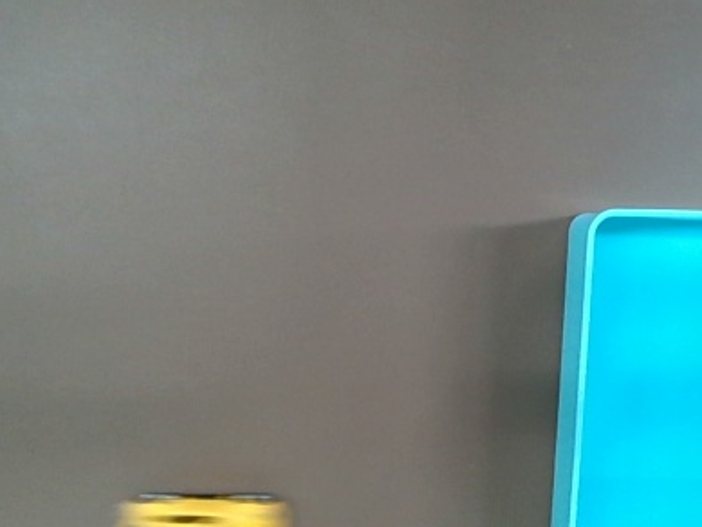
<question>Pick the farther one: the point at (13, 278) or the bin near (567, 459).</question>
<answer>the point at (13, 278)</answer>
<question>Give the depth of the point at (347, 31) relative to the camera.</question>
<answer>47.3 centimetres</answer>
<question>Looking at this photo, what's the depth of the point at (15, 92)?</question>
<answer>50.3 centimetres</answer>
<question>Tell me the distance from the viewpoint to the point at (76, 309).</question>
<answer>52.0 centimetres</answer>
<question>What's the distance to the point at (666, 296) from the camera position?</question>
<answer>47.2 centimetres</answer>
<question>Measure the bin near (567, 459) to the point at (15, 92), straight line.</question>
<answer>44.1 centimetres</answer>
